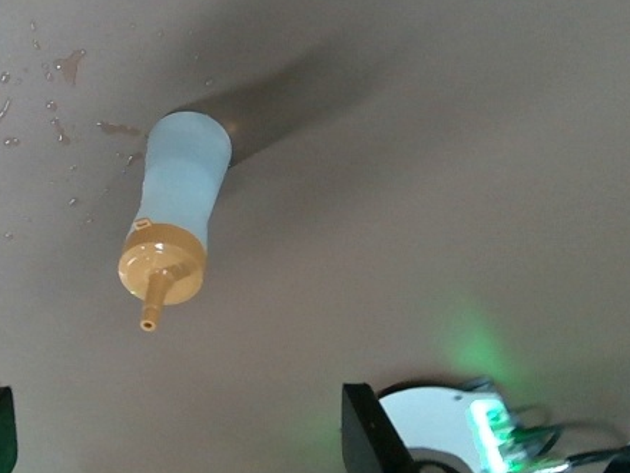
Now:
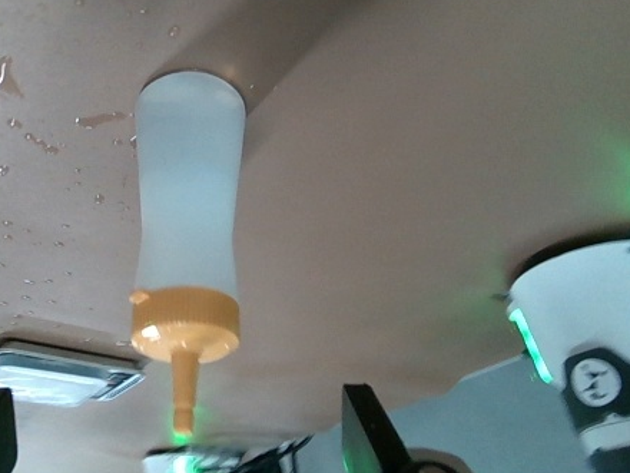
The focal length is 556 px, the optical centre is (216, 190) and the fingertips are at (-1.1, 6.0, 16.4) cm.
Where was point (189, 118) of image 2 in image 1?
[195, 143]
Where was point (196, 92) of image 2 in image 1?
[204, 131]
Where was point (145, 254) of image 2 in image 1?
[147, 206]
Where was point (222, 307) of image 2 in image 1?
[199, 251]
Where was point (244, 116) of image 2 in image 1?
[227, 166]
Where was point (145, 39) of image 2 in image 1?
[187, 79]
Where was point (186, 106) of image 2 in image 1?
[194, 137]
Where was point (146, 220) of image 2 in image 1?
[151, 188]
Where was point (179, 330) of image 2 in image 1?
[168, 253]
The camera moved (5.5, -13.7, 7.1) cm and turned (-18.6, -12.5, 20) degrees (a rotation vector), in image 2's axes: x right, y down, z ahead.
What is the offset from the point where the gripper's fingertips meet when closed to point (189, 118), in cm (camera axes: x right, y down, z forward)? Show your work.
Same point in image 1: (195, 143)
Lens distortion: small
With the camera's turn undone = (195, 143) rotated by (18.6, 12.5, -20) degrees = (269, -61)
Disparity in y = -61 − 118 = -179 px
Pixels from centre = -61 − 190 = -251 px
Depth = (focal length × move down − pixels from centre × move ahead) / disparity = (556 × (-13.7) − (-251) × 7.1) / (-179) = (-7617.2 − (-1782.1)) / (-179) = -5835.1 / (-179) = 32.6 cm
Right of the camera = (x − centre x) × depth / focal length = (189 − 216) × 32.6 / 556 = -1.6 cm
Down from the camera = (y − centre y) × depth / focal length = (118 − 190) × 32.6 / 556 = -4.2 cm
Offset = (right, down, depth) − fingertips = (-1.6, -4.2, 32.6) − (-1.1, 6.0, 16.4) = (-0.5, -10.2, 16.2) cm
Between the fingers? no
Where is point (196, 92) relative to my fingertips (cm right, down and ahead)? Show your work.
Same point in image 1: (204, 131)
Lens distortion: small
With the camera's turn undone = (204, 131) rotated by (18.6, 12.5, -20) degrees = (274, -78)
Disparity in y = -78 − 92 = -170 px
Pixels from centre = -78 − 190 = -268 px
Depth = (focal length × move down − pixels from centre × move ahead) / disparity = (556 × (-13.7) − (-268) × 7.1) / (-170) = (-7617.2 − (-1902.8)) / (-170) = -5714.4 / (-170) = 33.6 cm
Right of the camera = (x − centre x) × depth / focal length = (196 − 216) × 33.6 / 556 = -1.2 cm
Down from the camera = (y − centre y) × depth / focal length = (92 − 190) × 33.6 / 556 = -5.9 cm
Offset = (right, down, depth) − fingertips = (-1.2, -5.9, 33.6) − (-1.1, 6.0, 16.4) = (-0.1, -11.9, 17.2) cm
Between the fingers? no
